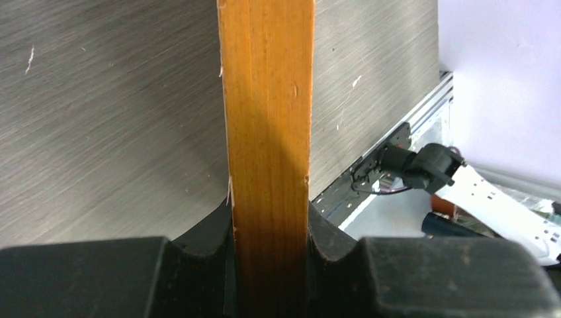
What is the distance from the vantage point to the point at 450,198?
0.516m

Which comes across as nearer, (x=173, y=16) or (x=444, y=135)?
(x=173, y=16)

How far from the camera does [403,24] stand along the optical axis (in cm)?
55.0

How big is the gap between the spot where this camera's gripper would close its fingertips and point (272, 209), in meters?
0.072

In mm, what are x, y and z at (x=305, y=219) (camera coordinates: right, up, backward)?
(7, -17, -80)

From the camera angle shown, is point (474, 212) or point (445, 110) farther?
point (445, 110)

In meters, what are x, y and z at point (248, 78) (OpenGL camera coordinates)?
(-0.007, 0.018, -0.064)

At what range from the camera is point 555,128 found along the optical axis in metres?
0.631

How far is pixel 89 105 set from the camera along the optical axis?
284 millimetres

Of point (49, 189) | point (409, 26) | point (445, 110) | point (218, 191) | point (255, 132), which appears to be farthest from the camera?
point (445, 110)

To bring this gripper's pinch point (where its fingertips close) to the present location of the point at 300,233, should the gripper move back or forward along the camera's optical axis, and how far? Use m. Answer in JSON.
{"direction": "back", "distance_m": 0.068}

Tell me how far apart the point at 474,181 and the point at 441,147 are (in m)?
0.080

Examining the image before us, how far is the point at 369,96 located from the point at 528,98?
39.2 cm

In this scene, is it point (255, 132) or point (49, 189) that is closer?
point (255, 132)

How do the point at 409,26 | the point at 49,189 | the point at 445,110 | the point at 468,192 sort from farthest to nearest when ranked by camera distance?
the point at 445,110 → the point at 409,26 → the point at 468,192 → the point at 49,189

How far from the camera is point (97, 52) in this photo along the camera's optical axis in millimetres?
275

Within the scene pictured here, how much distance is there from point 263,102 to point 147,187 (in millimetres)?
321

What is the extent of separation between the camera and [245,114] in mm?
67

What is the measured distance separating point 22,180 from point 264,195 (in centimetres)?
30.9

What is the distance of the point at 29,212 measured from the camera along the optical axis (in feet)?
0.917

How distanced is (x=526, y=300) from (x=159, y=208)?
0.377 metres

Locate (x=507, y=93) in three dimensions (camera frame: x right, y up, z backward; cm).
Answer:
(52.9, 15.4, -66.0)

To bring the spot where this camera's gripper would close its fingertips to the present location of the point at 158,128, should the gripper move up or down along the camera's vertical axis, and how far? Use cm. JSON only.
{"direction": "up", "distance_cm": 5.5}

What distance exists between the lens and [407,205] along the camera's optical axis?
78.3 cm

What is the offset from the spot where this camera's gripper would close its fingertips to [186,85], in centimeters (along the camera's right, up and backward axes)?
(-10.7, 10.5, -18.7)

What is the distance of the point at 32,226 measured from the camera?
28.4cm

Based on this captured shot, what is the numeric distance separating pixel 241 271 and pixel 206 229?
1.6 cm
